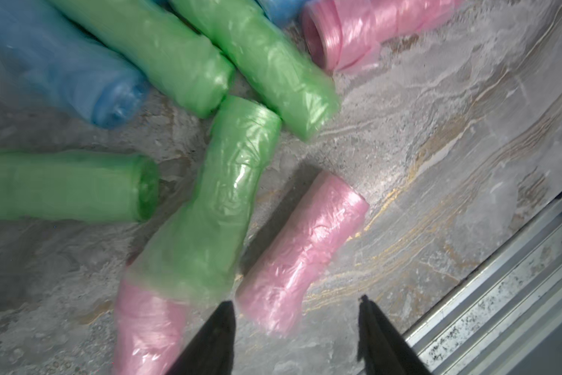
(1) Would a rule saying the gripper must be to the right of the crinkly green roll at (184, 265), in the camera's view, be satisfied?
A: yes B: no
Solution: A
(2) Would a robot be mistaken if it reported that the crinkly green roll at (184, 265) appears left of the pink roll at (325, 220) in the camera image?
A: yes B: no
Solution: B
